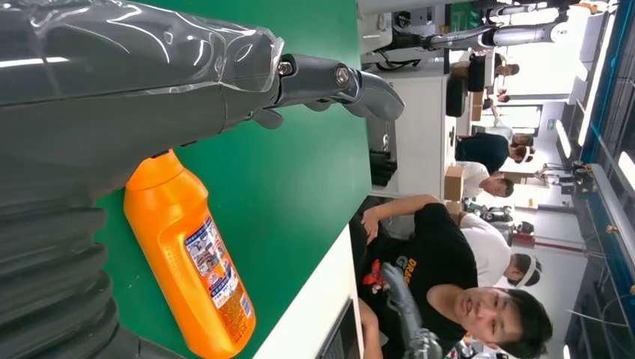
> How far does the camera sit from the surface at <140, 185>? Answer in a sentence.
Measured from the camera, the surface at <140, 185> is 286 mm away.
